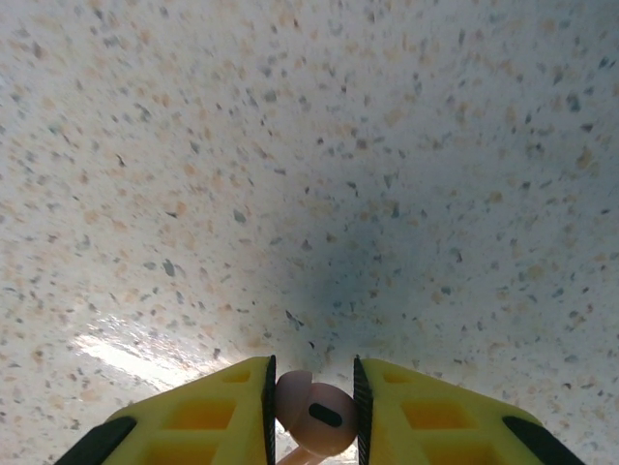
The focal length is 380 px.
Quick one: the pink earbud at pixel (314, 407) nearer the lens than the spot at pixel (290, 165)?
yes
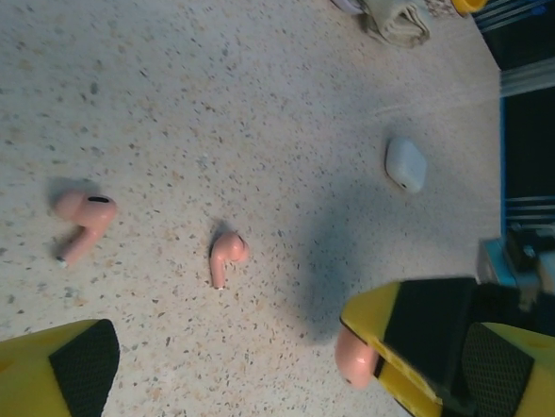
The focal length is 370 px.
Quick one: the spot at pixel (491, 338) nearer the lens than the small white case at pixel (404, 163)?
yes
